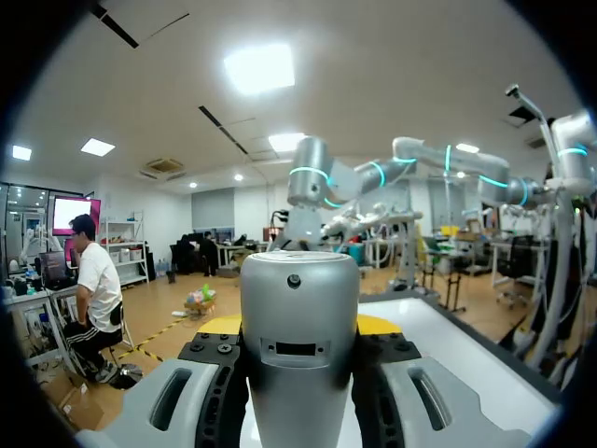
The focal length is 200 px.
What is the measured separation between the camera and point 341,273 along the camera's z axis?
0.073m

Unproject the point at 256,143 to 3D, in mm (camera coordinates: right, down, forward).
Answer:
(-809, -1528, 3144)

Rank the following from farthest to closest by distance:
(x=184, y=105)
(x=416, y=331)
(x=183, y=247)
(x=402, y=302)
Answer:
(x=183, y=247)
(x=184, y=105)
(x=402, y=302)
(x=416, y=331)

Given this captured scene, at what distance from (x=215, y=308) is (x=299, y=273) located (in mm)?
2984

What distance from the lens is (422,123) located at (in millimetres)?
2333

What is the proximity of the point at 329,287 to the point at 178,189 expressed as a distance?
602.9 centimetres

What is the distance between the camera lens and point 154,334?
1513 mm

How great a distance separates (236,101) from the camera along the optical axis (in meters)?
1.885

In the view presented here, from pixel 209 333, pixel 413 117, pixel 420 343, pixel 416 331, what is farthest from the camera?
pixel 413 117

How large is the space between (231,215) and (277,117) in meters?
3.447

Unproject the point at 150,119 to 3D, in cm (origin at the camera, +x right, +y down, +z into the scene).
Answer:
(-199.4, -146.1, 167.9)

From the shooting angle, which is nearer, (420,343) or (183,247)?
(420,343)

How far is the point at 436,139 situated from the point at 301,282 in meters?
3.999

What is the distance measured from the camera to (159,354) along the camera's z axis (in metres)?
1.197

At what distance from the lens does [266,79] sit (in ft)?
5.002

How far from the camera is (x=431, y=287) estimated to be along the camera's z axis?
2314mm

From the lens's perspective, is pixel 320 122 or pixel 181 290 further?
pixel 181 290

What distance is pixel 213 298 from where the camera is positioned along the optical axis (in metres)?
2.474

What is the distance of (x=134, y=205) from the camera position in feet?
11.365

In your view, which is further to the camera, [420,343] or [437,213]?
[437,213]

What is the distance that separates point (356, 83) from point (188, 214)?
223.47 inches

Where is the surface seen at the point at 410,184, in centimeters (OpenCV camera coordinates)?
(259.3, -112.4, 418.2)

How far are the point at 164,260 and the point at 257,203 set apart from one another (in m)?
3.073
